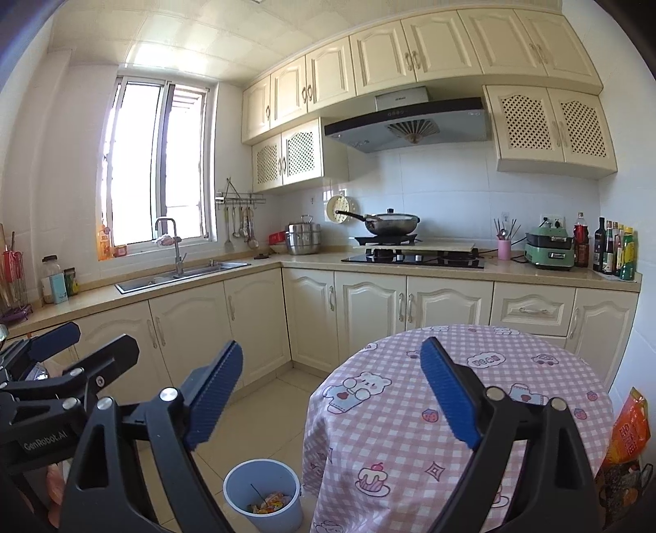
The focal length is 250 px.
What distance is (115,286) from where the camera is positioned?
1.03 meters

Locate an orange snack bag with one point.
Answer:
(629, 426)

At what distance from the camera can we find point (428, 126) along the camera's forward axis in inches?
45.65

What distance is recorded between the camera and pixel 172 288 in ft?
3.28

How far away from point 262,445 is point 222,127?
220.5cm

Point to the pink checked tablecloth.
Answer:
(512, 369)

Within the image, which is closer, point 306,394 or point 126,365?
point 126,365

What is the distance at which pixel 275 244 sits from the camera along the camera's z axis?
209.4 centimetres

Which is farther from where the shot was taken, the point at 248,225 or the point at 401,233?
the point at 248,225

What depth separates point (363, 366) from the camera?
49.2 centimetres

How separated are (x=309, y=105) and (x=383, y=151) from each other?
61.2 cm

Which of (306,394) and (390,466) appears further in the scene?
(306,394)

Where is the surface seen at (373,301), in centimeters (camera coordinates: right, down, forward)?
(21.2, 13.2, 124.5)

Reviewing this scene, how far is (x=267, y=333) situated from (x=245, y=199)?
1.12m

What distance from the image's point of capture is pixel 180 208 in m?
1.65

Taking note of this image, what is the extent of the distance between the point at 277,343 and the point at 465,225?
141.9 centimetres

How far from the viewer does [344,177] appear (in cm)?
176.8

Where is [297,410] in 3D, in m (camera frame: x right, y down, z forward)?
(-0.188, 0.761, 1.268)

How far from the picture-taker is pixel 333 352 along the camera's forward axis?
58.09 inches
